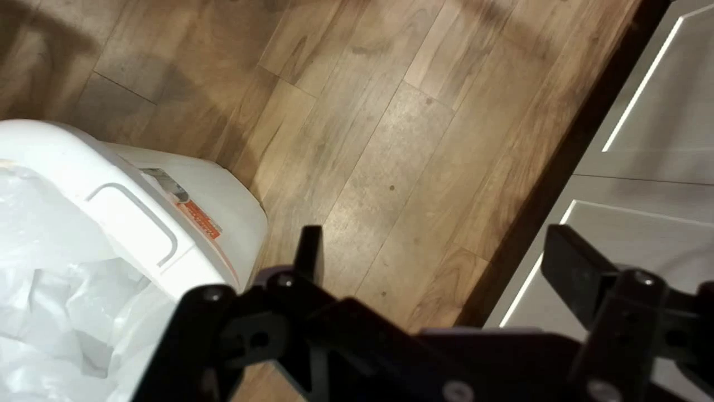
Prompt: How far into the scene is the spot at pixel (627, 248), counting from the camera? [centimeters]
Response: roughly 65.0 centimeters

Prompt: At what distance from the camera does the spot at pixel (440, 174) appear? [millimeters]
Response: roughly 994 millimeters

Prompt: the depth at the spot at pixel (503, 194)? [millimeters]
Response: roughly 1014 millimeters

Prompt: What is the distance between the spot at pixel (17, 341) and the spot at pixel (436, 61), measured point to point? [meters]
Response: roughly 0.896 meters

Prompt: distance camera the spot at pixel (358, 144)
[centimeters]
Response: roughly 96.7 centimeters

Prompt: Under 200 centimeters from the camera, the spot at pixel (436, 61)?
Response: yes

